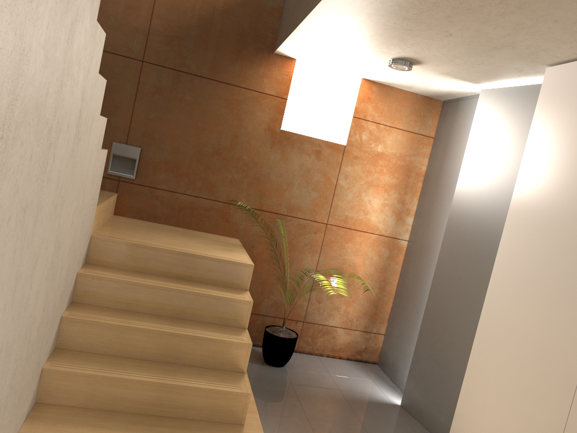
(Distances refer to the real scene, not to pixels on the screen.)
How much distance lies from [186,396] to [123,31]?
9.31 feet

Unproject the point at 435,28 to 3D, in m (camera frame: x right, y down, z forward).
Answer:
(0.81, -1.03, 2.75)

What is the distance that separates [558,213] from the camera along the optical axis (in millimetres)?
2615

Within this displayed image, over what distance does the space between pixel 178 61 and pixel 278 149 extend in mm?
1075

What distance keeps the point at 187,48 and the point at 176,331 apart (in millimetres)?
2350

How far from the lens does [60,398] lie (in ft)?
8.09

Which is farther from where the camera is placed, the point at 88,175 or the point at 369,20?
the point at 369,20

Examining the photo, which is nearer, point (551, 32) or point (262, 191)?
point (551, 32)

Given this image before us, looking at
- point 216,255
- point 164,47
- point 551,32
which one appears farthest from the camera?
point 164,47

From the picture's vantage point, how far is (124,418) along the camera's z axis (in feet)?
8.17

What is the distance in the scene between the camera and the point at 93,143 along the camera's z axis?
255 cm

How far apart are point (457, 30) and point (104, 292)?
2.48 m

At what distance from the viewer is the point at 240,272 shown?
334cm

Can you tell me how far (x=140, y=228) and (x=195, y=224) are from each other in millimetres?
575

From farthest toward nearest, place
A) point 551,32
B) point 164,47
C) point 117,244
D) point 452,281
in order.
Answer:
point 164,47
point 452,281
point 117,244
point 551,32

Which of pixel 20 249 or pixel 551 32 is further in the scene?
pixel 551 32

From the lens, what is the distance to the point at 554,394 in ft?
7.89

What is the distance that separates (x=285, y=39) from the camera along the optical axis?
12.1 feet

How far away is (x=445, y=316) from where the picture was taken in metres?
3.64

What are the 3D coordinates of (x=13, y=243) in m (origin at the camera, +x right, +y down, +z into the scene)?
(-0.86, 0.09, 1.56)

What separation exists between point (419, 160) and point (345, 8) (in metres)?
2.11

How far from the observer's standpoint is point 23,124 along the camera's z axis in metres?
1.42

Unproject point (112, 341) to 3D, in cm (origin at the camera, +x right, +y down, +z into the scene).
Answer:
(-96, 69, 273)
